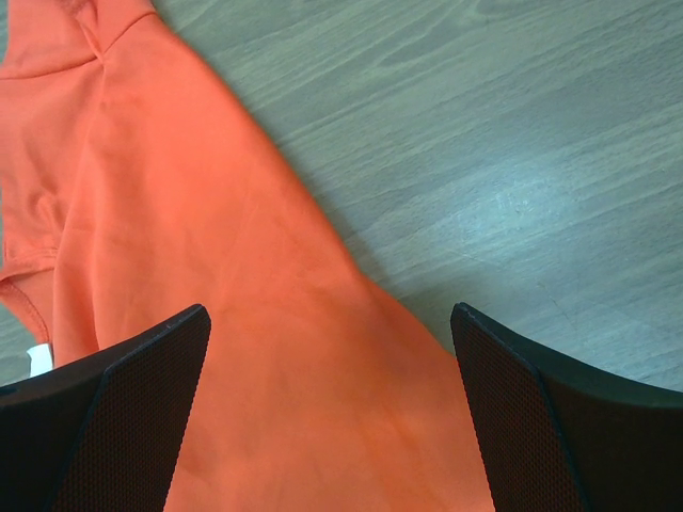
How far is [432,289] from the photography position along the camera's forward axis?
0.226 meters

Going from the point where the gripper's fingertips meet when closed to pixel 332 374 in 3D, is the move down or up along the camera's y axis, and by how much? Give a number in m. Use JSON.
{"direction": "down", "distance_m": 0.043}

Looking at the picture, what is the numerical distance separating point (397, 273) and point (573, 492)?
16.3cm

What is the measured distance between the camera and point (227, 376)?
0.793 ft

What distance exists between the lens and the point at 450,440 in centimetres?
20.8

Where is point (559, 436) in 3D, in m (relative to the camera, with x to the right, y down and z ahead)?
(0.039, 0.032, 0.074)

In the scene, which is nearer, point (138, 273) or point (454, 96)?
point (454, 96)

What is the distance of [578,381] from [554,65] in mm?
194

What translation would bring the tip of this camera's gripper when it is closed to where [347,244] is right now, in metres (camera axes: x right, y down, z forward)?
(0.008, -0.027, 0.089)

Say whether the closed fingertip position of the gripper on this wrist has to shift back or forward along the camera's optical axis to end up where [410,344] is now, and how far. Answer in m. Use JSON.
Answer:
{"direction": "forward", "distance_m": 0.070}

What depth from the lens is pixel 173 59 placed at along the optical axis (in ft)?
0.869

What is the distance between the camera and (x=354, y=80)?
0.786ft

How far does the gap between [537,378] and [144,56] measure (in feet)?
0.975

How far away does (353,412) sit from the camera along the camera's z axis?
221 millimetres

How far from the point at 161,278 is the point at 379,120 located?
15.8 cm

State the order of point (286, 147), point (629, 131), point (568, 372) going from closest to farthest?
point (568, 372)
point (629, 131)
point (286, 147)

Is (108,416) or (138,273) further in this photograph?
(138,273)

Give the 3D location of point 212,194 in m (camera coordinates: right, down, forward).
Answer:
(-0.080, -0.039, 0.255)

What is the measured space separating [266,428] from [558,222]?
19.5 cm

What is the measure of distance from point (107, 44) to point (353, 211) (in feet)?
0.679

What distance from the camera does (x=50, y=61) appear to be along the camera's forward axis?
0.293m

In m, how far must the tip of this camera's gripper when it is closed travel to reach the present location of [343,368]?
0.084

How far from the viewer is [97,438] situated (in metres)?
0.083

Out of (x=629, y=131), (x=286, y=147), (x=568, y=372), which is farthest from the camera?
(x=286, y=147)

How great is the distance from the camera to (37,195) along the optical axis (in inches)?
11.49

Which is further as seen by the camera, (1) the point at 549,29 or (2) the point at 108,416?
(1) the point at 549,29

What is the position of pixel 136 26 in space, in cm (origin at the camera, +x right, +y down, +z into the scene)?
(-13.7, -15.2, 27.2)
